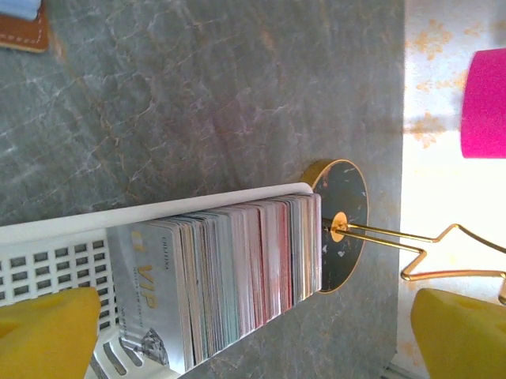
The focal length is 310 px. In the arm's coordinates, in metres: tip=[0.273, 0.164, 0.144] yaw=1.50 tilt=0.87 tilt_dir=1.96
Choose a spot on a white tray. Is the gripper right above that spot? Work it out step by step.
White tray: at (55, 256)
Going straight down, the gripper lands at: (99, 231)
Error right in the picture ≈ -0.023 m
Error up in the picture ≈ -0.009 m
Picture right, in the arm's axes = (cos(yaw), sin(yaw)) = (cos(1.50), sin(1.50)) = (0.071, 0.997)
Picture up, in the arm's axes = (-sin(yaw), cos(yaw)) = (-0.997, 0.071)
Move = error right * picture right + error up * picture up = -0.023 * (0.071, 0.997) + (-0.009) * (-0.997, 0.071) = (0.007, -0.024) m
Goal = tip + move = (0.273, 0.164) + (0.007, -0.024) = (0.280, 0.140) m
Distance to move = sqrt(0.007^2 + (-0.024)^2) = 0.025 m
Lined up (within 0.02 m)? 0.025 >= 0.02, so no
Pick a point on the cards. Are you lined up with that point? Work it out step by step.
Cards: at (238, 269)
Going straight down, the gripper lands at: (99, 231)
Error right in the picture ≈ 0.061 m
Error up in the picture ≈ -0.026 m
Picture right, in the arm's axes = (cos(yaw), sin(yaw)) = (cos(1.50), sin(1.50)) = (0.071, 0.997)
Picture up, in the arm's axes = (-sin(yaw), cos(yaw)) = (-0.997, 0.071)
Move = error right * picture right + error up * picture up = 0.061 * (0.071, 0.997) + (-0.026) * (-0.997, 0.071) = (0.030, 0.059) m
Goal = tip + move = (0.273, 0.164) + (0.030, 0.059) = (0.303, 0.223) m
Distance to move = sqrt(0.030^2 + 0.059^2) = 0.066 m
Lined up (within 0.02 m)? 0.066 >= 0.02, so no
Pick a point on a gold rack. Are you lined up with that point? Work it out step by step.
Gold rack: at (340, 229)
Going straight down, the gripper lands at: (99, 231)
Error right in the picture ≈ 0.245 m
Error up in the picture ≈ -0.039 m
Picture right, in the arm's axes = (cos(yaw), sin(yaw)) = (cos(1.50), sin(1.50)) = (0.071, 0.997)
Picture up, in the arm's axes = (-sin(yaw), cos(yaw)) = (-0.997, 0.071)
Move = error right * picture right + error up * picture up = 0.245 * (0.071, 0.997) + (-0.039) * (-0.997, 0.071) = (0.056, 0.241) m
Goal = tip + move = (0.273, 0.164) + (0.056, 0.241) = (0.329, 0.405) m
Distance to move = sqrt(0.056^2 + 0.241^2) = 0.247 m
Lined up (within 0.02 m)? 0.247 >= 0.02, so no
